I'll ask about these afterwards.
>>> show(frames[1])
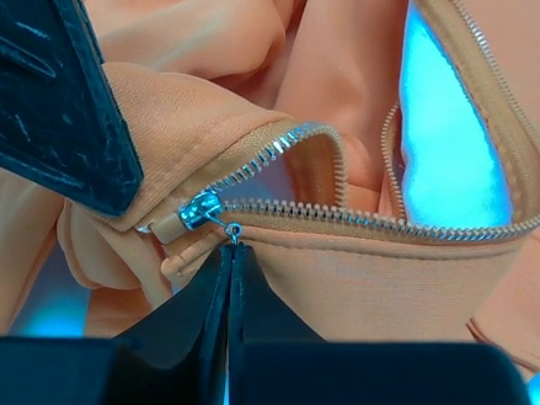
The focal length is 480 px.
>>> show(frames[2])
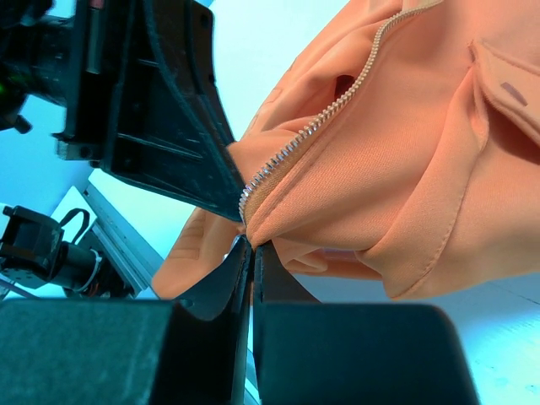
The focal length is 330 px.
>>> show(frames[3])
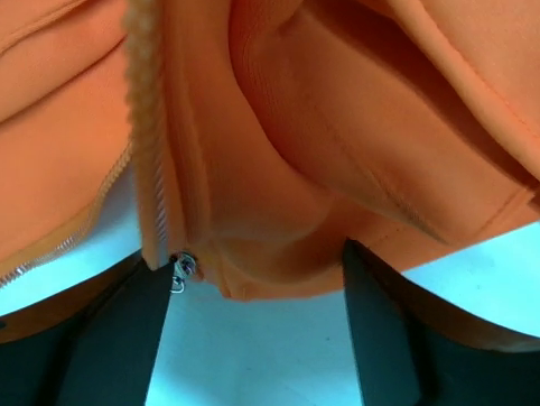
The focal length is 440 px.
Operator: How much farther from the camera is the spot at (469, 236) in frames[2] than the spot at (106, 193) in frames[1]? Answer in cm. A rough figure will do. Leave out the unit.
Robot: 4
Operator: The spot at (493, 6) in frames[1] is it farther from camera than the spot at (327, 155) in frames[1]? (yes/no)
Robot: Yes
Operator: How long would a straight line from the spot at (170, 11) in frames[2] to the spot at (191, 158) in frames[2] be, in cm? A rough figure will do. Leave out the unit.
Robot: 7
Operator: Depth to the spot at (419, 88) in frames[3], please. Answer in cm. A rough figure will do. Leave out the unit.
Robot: 11
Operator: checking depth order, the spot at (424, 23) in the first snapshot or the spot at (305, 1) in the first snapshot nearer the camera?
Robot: spot at (424, 23) in the first snapshot
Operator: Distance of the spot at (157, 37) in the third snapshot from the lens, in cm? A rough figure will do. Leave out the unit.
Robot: 7
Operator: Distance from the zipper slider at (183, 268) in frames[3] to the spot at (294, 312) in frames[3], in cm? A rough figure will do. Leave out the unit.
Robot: 5
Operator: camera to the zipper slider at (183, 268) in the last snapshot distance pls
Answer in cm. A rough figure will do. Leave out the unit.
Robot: 17
